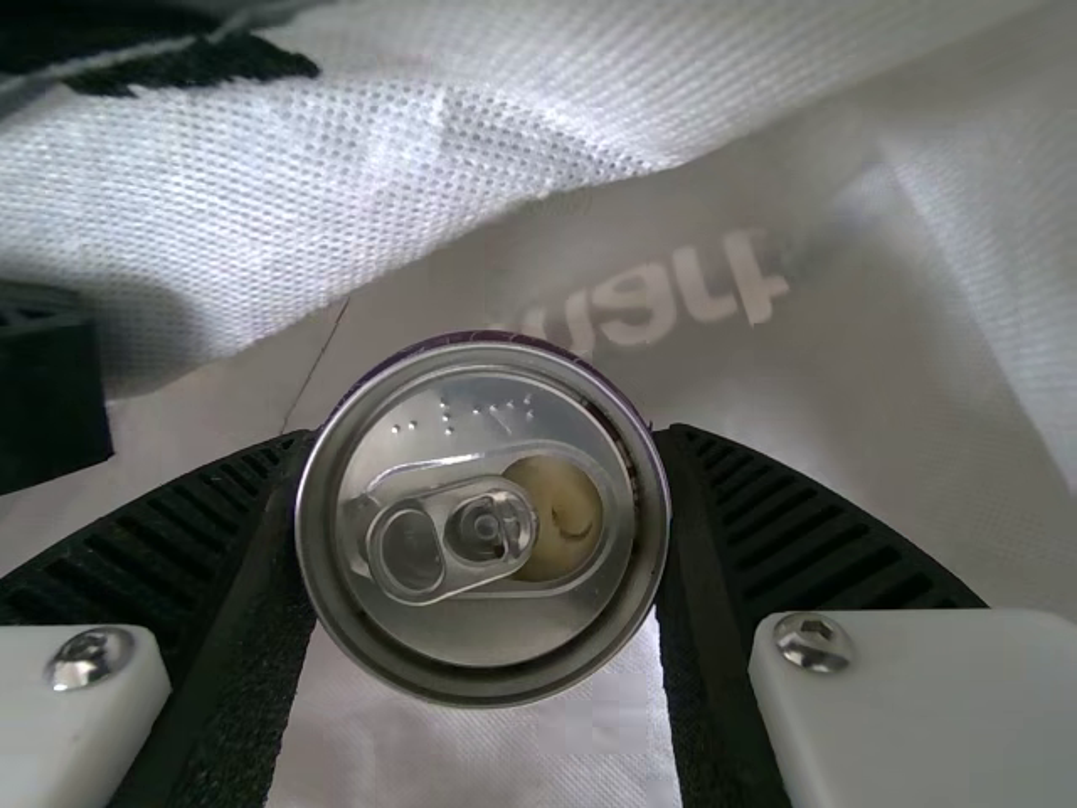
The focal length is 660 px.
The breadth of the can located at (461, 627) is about 54 mm.
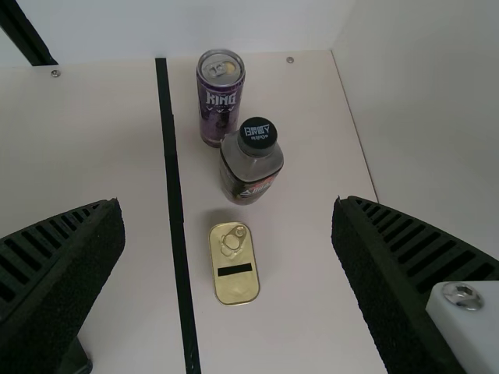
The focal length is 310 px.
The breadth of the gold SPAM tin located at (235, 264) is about 53 mm.
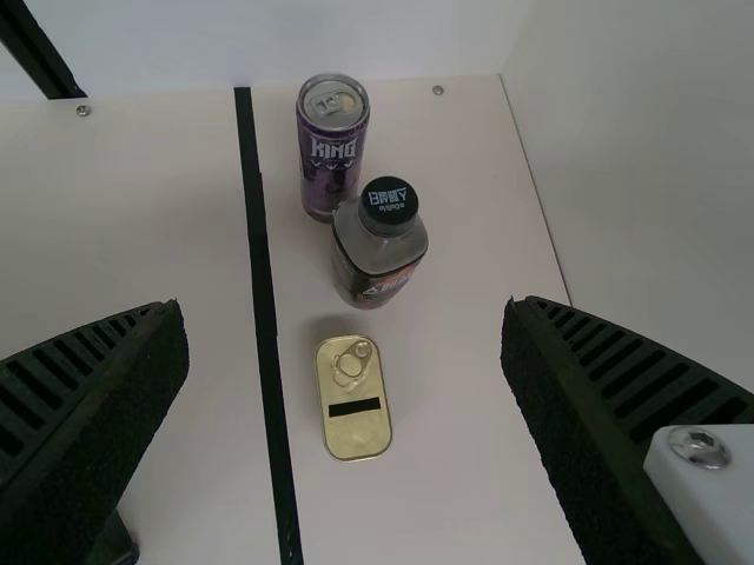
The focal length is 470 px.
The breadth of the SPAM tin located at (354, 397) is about 53 mm.
